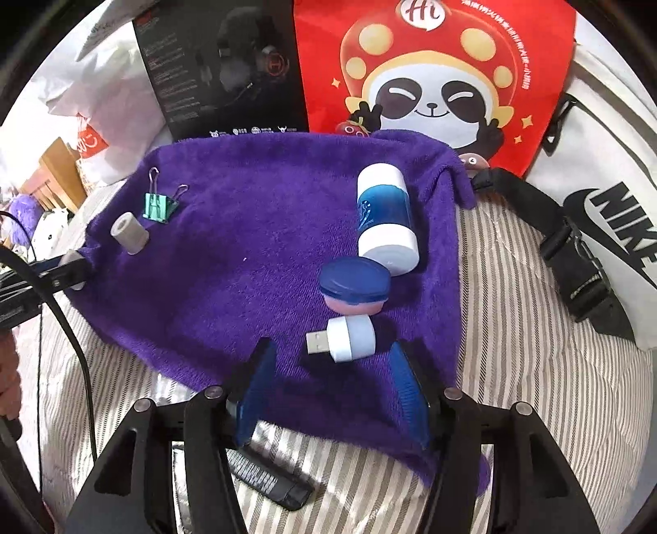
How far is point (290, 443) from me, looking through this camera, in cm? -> 11.7 centimetres
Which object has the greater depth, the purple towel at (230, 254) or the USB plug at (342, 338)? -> the purple towel
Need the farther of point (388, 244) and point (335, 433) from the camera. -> point (388, 244)
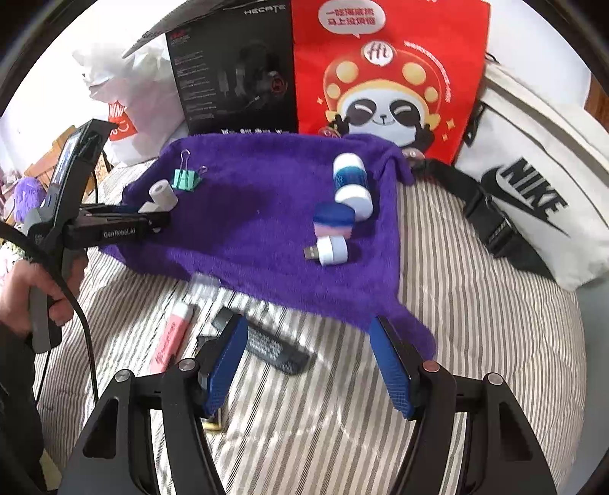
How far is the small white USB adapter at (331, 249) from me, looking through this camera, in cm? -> 18.7 centimetres
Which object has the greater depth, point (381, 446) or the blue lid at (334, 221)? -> the blue lid at (334, 221)
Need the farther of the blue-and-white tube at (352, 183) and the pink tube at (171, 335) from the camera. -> the blue-and-white tube
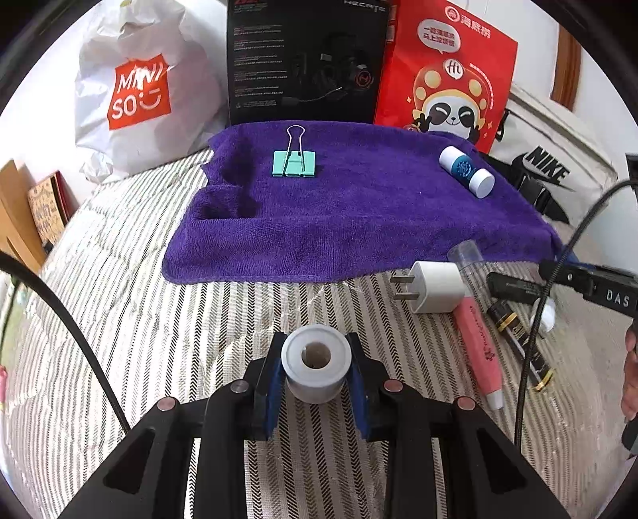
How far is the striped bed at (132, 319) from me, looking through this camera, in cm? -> 12.8 centimetres
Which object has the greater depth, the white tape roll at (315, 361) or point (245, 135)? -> point (245, 135)
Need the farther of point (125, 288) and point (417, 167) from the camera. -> point (417, 167)
